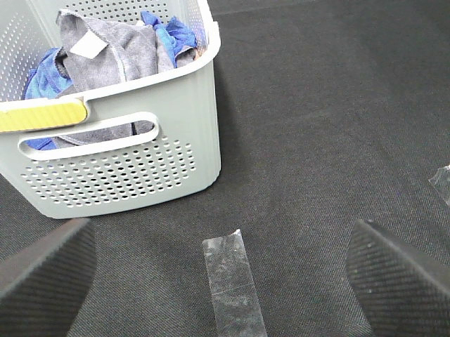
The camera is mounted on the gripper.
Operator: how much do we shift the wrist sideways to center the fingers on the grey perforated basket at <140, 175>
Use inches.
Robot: Maybe 3 inches left.
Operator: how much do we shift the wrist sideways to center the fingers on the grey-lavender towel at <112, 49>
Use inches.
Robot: Maybe 5 inches left.
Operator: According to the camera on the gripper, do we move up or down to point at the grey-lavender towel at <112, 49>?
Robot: It has to go up to point at the grey-lavender towel at <112, 49>.
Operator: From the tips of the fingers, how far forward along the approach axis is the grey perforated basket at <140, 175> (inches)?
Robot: It's 9 inches.
